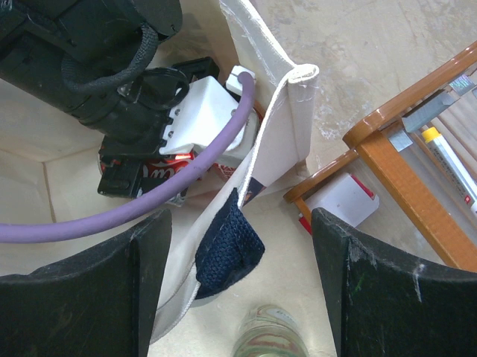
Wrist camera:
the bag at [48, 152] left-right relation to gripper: left
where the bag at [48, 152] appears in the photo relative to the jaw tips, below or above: above
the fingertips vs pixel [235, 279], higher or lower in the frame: higher
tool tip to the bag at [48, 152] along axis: 17.3 centimetres
